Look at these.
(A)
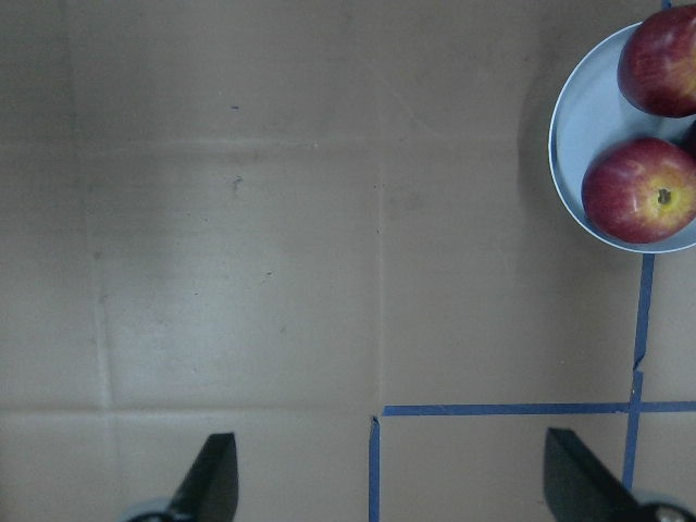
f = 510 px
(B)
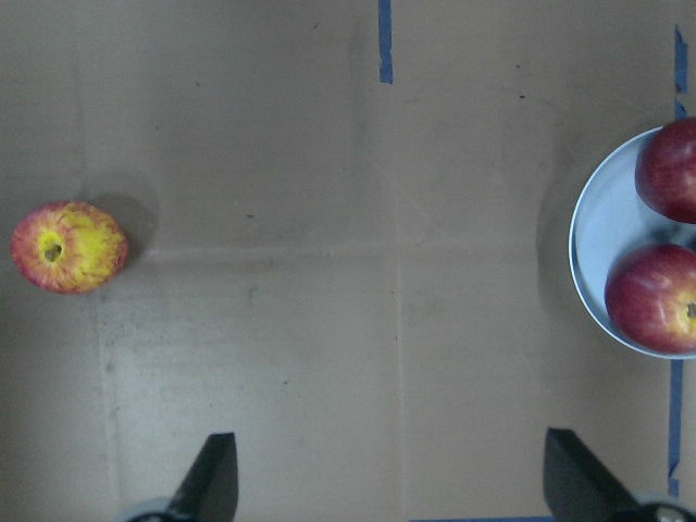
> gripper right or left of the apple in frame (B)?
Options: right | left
right
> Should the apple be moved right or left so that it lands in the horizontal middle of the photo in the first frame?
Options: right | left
left
